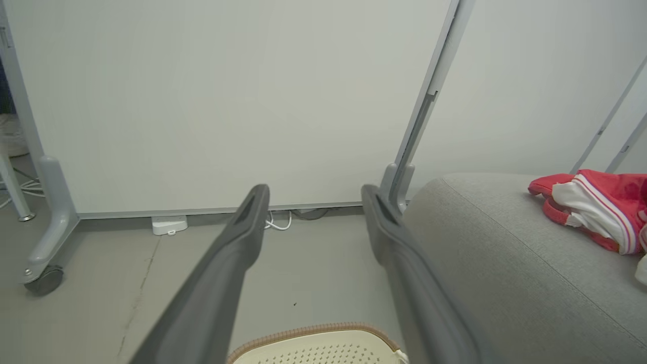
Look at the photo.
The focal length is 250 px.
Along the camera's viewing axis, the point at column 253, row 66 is 58.3 cm out.
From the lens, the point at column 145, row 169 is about 62.1 cm away.
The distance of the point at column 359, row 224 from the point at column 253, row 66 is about 63.3 cm.
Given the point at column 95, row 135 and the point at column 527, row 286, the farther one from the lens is the point at column 95, row 135.
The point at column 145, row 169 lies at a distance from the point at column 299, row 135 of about 41.0 cm.
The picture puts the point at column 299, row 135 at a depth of 70.8 cm.
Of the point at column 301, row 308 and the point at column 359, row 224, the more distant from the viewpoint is the point at column 359, row 224.
